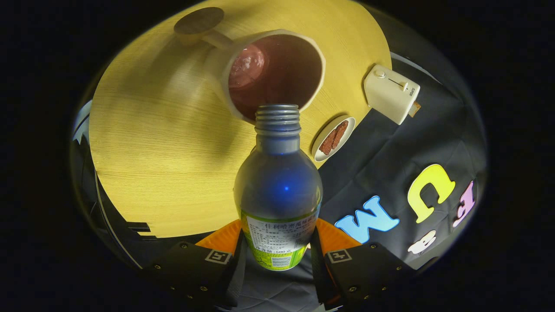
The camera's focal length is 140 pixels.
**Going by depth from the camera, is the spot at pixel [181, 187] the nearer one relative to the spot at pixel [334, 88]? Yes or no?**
Yes.

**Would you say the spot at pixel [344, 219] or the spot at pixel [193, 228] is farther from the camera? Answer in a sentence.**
Of the pair the spot at pixel [344, 219] and the spot at pixel [193, 228], the one farther out is the spot at pixel [344, 219].

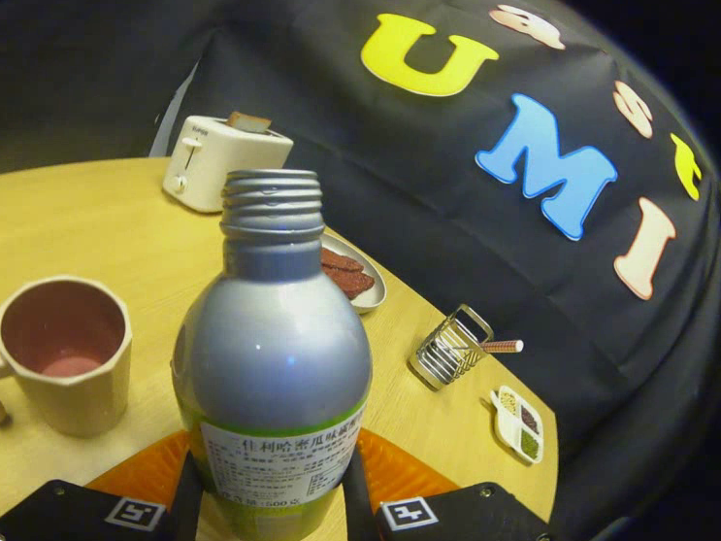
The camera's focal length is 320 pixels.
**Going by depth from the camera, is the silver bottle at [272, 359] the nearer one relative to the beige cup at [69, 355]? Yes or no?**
Yes.

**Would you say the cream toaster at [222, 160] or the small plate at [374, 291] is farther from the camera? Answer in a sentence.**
Of the pair the cream toaster at [222, 160] and the small plate at [374, 291], the one farther out is the small plate.

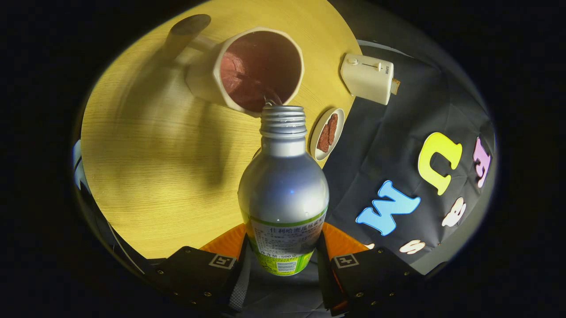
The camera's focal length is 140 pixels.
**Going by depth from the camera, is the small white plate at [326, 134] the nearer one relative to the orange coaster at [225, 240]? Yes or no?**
No.

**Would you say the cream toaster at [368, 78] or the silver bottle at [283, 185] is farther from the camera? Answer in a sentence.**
Of the pair the cream toaster at [368, 78] and the silver bottle at [283, 185], the one farther out is the cream toaster.

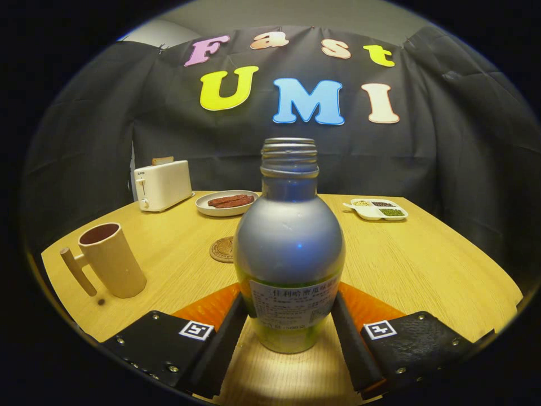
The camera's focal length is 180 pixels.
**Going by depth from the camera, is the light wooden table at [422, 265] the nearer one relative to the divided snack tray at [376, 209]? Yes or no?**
Yes.

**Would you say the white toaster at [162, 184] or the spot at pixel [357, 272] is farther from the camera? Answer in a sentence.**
Of the pair the white toaster at [162, 184] and the spot at pixel [357, 272], the one farther out is the white toaster at [162, 184].

